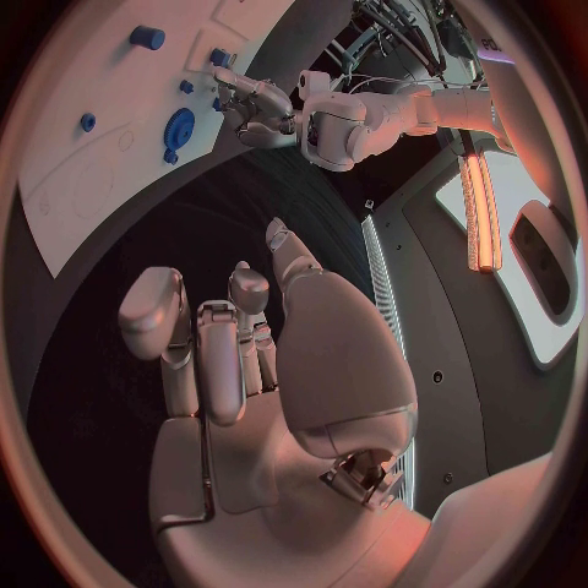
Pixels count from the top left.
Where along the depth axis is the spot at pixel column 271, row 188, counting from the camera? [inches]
45.1 in
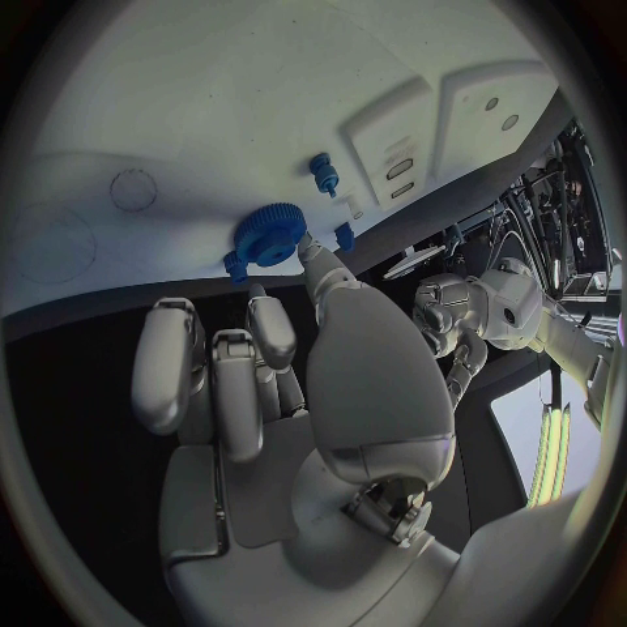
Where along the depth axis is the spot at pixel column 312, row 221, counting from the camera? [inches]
6.2 in
